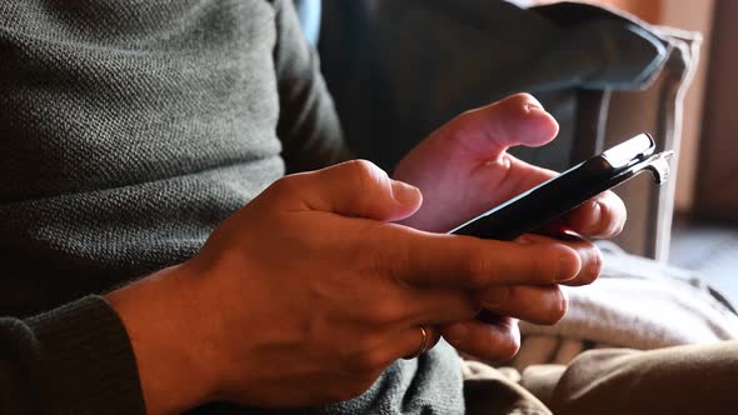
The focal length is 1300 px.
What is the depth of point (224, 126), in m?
0.76
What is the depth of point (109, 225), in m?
0.68
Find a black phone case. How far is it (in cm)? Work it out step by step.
Location: (559, 195)
Edges: (449, 233), (669, 153)
Apparent span = √((669 − 449)² + (233 − 153)²) = 234 px
Real span ≈ 10.5 cm
Distance = focal length × real span ÷ apparent span = 1300 × 10.5 ÷ 234 = 58.3 cm
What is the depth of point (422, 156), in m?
0.73
